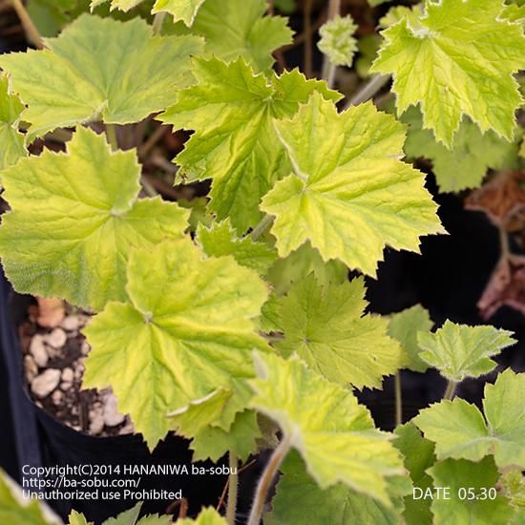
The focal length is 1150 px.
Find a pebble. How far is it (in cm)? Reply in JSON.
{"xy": [39, 350], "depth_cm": 49.7}
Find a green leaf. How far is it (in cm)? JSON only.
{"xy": [177, 334], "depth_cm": 37.7}
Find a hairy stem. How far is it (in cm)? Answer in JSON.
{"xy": [398, 400], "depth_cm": 47.6}
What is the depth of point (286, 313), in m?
0.432
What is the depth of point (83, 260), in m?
0.392
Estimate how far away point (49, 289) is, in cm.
39.4
